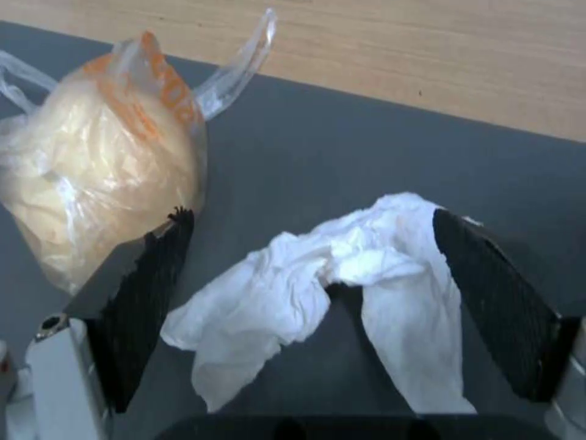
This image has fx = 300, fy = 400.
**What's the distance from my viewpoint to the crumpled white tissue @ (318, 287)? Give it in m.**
0.12 m

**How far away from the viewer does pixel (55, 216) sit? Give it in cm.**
11 cm

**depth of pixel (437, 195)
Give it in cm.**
17 cm

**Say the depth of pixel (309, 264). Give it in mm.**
120 mm

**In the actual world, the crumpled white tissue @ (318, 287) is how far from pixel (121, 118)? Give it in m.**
0.09 m

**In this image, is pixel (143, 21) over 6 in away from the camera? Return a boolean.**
true

